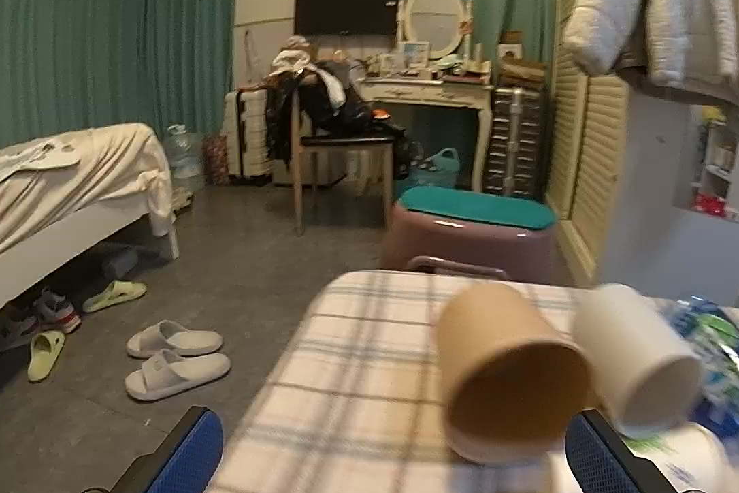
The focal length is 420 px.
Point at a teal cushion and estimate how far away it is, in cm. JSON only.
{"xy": [476, 209], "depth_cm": 79.9}
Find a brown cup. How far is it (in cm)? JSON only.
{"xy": [506, 370], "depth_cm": 27.9}
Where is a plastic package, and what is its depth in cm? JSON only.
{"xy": [715, 363], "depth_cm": 22.6}
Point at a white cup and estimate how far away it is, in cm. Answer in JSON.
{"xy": [637, 361], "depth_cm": 17.4}
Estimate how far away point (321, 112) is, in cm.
165.1
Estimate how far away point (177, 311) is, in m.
1.28
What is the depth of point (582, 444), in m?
0.10
